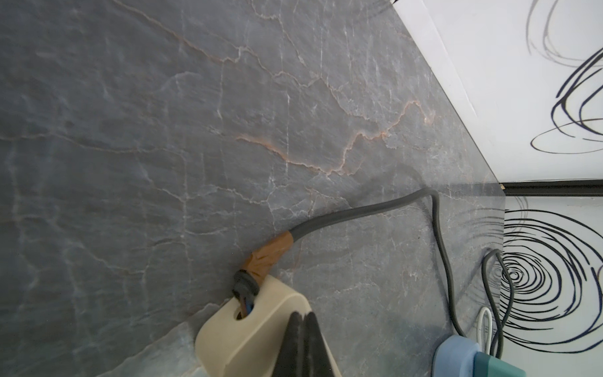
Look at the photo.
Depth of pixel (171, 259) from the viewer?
9.2 centimetres from the camera.

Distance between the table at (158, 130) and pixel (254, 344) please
Around 8.8 centimetres.

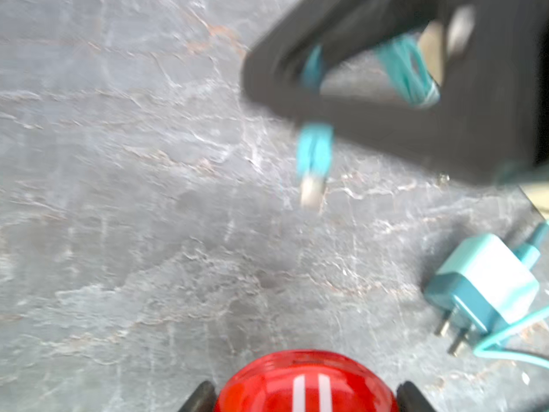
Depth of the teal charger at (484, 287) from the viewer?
13.7 centimetres from the camera.

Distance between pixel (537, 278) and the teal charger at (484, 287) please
Around 6.9 centimetres.

